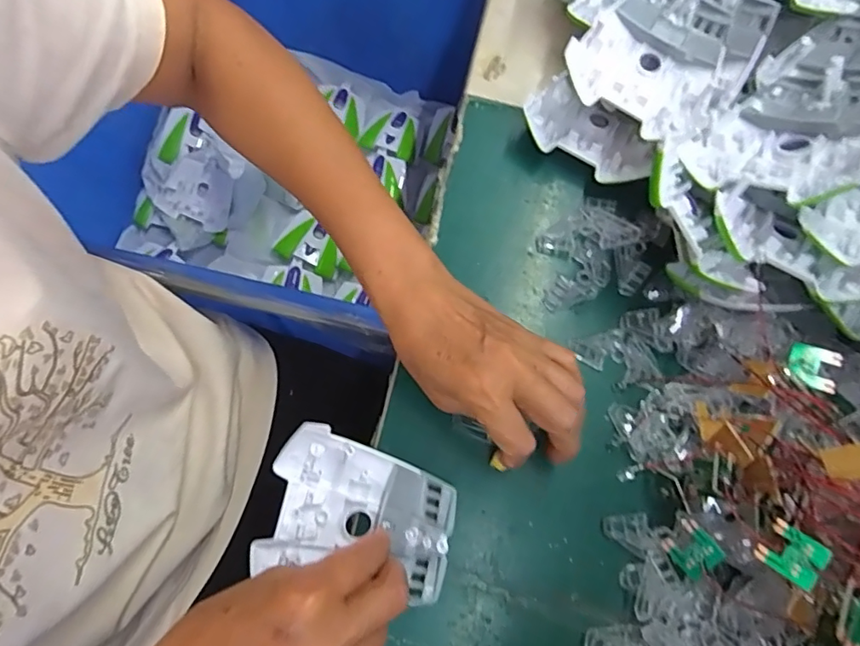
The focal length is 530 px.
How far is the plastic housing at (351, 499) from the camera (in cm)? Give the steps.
Edges: (250, 546), (442, 583)
Actual size ≈ 11.8 cm
Size in the image = √((442 − 250)² + (583 − 546)²) = 196 px
Depth = focal length × actual size ÷ size in the image = 530 × 11.8 ÷ 196 = 31.9 cm
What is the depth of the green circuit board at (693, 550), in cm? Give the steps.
Edges: (683, 519), (725, 560)
Actual size ≈ 3.4 cm
Size in the image = √((725 − 683)² + (560 − 519)²) = 59 px
Depth = focal length × actual size ÷ size in the image = 530 × 3.4 ÷ 59 = 30.5 cm
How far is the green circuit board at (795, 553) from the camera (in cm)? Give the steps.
Edges: (756, 545), (815, 585)
Actual size ≈ 3.6 cm
Size in the image = √((815 − 756)² + (585 − 545)²) = 71 px
Depth = focal length × actual size ÷ size in the image = 530 × 3.6 ÷ 71 = 26.9 cm
